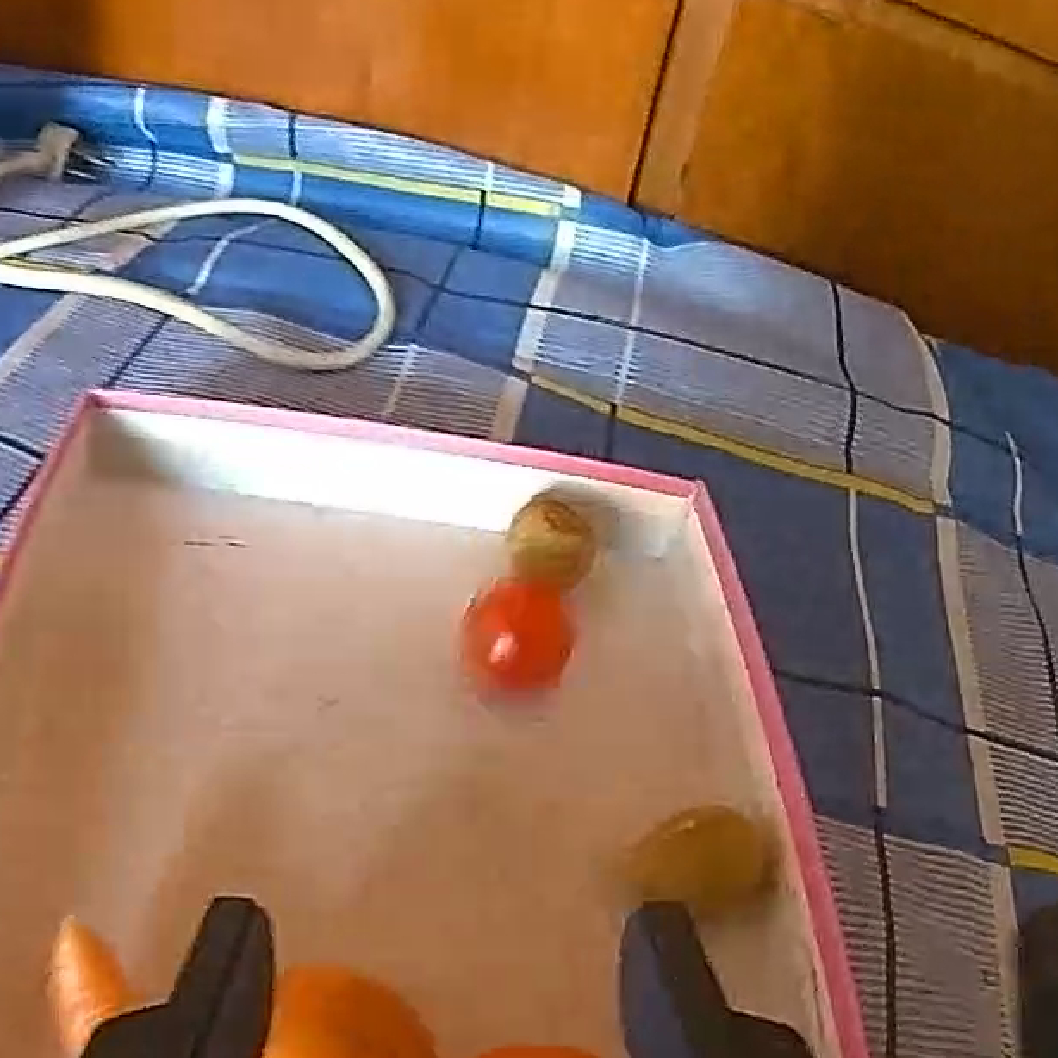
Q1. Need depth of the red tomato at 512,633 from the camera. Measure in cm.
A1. Its depth is about 27 cm.

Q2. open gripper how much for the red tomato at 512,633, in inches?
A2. I'd say 1 in.

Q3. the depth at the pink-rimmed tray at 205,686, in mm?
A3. About 259 mm from the camera.

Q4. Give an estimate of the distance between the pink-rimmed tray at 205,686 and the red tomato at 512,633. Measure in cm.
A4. It's about 8 cm.

